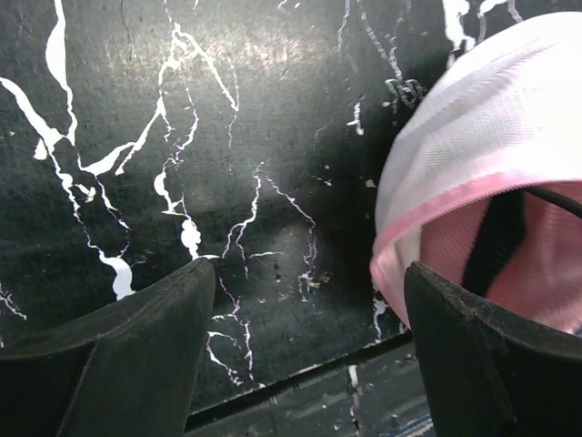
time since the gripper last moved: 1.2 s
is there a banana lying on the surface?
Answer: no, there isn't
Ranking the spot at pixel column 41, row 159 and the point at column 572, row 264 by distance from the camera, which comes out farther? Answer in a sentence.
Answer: Between the spot at pixel column 41, row 159 and the point at column 572, row 264, the more distant from the lens is the spot at pixel column 41, row 159.
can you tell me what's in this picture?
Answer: two dark gripper fingers reach over a black marble-look surface with white veins, next to a curved white and pink fabric item on the right.
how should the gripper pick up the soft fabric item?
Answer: pinch its edge gently
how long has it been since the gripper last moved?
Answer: 1.2 s
